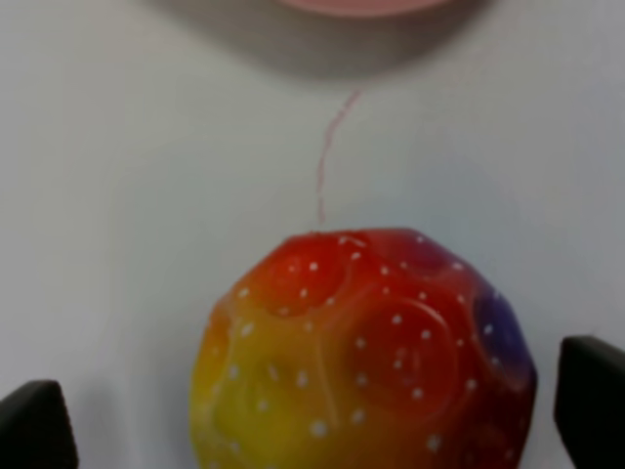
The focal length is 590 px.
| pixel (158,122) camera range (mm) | 136 |
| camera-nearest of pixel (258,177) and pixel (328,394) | pixel (328,394) |
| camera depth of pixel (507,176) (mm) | 126 |
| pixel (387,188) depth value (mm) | 131 |
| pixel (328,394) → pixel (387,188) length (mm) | 53 |
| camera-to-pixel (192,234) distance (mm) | 143 |
